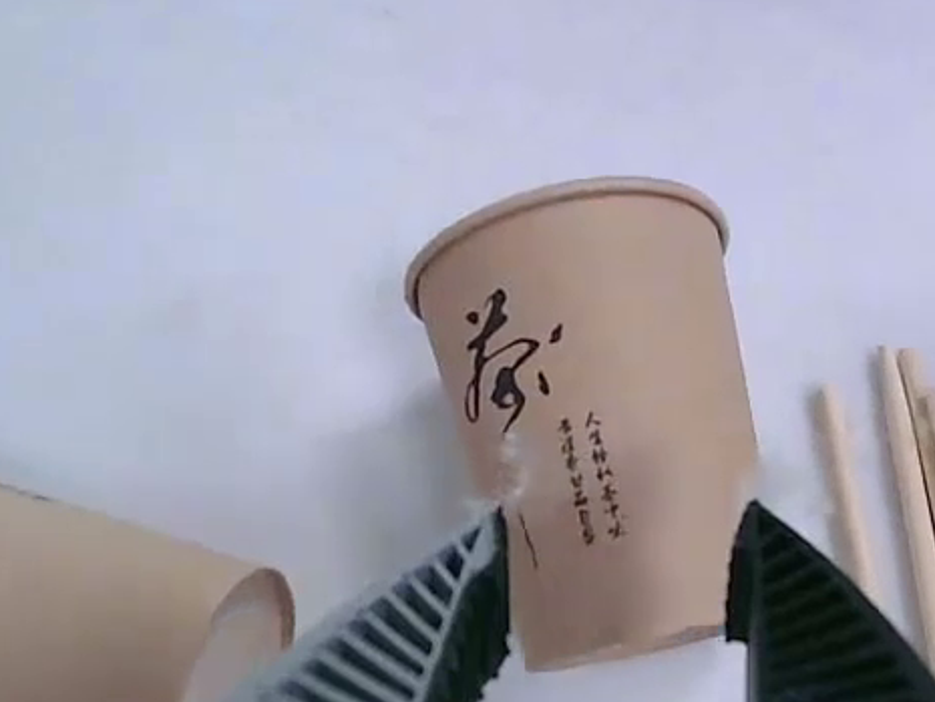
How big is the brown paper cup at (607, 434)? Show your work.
Real size: about 9.3 cm
Edges: (549, 187), (657, 647)
Size in the image = sqrt((657 - 549)^2 + (647 - 187)^2) = 473 px
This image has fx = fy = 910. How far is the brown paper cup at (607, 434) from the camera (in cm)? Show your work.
Distance = focal length * real size / size in the image = 910 * 9.3 / 473 = 17.9 cm
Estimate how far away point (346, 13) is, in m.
0.335
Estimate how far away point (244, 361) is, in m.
0.269
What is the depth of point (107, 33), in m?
0.353
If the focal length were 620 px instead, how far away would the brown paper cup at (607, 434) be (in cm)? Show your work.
Distance = focal length * real size / size in the image = 620 * 9.3 / 473 = 12.2 cm
